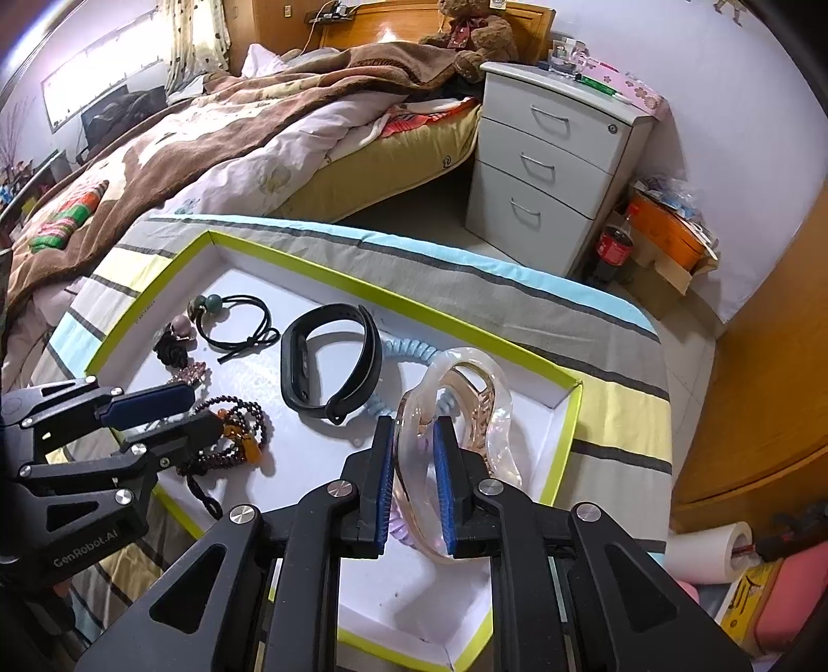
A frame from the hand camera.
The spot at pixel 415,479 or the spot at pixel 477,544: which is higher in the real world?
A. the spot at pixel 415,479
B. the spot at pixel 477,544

B

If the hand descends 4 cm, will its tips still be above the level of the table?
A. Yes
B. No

B

